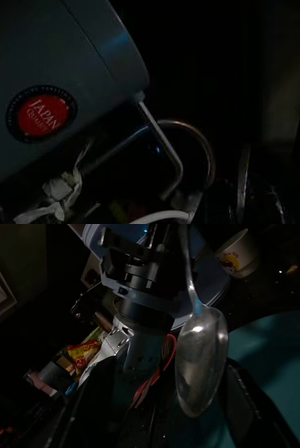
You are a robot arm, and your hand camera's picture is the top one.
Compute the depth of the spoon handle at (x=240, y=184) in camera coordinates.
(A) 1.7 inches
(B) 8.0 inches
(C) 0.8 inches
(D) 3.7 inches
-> (D) 3.7 inches
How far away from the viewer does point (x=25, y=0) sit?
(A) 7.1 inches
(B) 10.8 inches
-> (B) 10.8 inches
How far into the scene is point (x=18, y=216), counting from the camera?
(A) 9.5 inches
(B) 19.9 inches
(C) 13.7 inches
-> (B) 19.9 inches
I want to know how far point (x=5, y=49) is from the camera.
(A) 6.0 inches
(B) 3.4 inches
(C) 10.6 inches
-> (C) 10.6 inches
